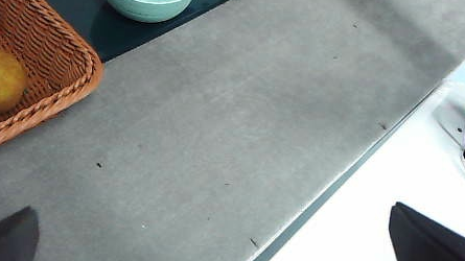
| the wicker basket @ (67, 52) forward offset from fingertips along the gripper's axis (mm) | 323 |
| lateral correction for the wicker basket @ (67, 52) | left |
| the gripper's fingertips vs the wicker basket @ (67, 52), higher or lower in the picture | lower |
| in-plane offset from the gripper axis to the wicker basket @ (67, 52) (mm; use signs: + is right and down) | -138, 38 |
